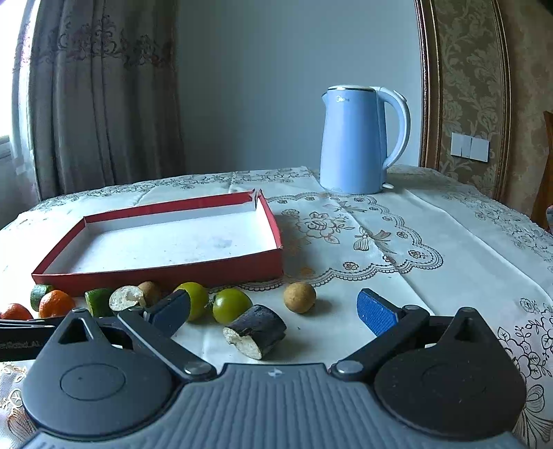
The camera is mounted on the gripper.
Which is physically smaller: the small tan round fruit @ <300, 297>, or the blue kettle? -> The small tan round fruit
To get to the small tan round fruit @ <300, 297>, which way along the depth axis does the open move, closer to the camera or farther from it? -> Closer
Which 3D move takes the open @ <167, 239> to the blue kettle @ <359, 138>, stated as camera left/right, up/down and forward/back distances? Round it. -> Right by 32 centimetres; up by 20 centimetres; forward by 13 centimetres
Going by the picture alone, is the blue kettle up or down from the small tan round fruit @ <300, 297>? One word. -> Up
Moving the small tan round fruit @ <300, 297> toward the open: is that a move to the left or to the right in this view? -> Left
